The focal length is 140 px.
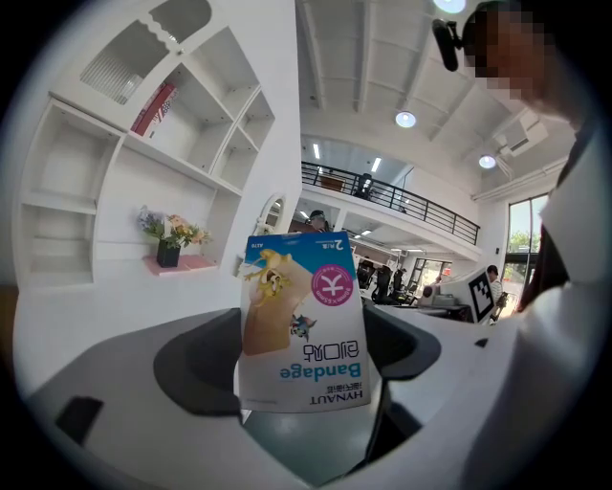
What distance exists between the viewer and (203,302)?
49.7cm

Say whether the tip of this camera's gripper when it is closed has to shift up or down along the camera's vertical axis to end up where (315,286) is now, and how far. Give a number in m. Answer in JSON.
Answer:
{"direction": "up", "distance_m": 0.027}

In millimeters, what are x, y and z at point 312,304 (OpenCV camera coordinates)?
(5, 36, 78)

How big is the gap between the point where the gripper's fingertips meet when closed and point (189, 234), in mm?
672

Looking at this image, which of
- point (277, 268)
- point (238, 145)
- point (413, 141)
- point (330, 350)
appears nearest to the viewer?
point (330, 350)

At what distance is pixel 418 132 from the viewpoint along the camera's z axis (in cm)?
363.4

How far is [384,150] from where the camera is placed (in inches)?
153.86

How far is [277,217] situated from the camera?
82.02 inches

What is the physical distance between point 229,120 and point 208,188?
0.472 metres

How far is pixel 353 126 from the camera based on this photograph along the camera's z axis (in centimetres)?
398.5

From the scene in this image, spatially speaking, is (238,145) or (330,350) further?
(238,145)

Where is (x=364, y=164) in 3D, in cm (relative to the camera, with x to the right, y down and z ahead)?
(230.6, -295.8, 482.9)

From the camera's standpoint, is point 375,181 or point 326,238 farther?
point 375,181

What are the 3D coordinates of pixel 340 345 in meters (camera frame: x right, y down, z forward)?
(0.020, 0.056, 0.067)

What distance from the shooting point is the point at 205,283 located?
2.090 feet

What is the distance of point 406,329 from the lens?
0.149ft

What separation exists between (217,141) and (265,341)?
857mm

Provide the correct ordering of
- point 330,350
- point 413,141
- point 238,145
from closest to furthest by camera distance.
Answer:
point 330,350 → point 238,145 → point 413,141

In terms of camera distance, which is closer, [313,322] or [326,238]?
[313,322]

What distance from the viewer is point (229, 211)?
2.890 feet

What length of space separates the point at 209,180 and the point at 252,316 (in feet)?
2.655

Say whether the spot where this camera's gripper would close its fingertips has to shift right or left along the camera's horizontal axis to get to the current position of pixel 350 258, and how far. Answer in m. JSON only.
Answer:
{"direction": "right", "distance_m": 0.023}

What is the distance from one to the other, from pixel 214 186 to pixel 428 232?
5288mm

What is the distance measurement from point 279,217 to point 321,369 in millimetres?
2110

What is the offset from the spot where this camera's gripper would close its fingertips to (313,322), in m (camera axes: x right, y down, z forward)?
(-0.003, -0.008, -0.036)

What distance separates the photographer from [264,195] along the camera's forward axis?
1.541m

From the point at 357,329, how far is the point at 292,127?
2061 millimetres
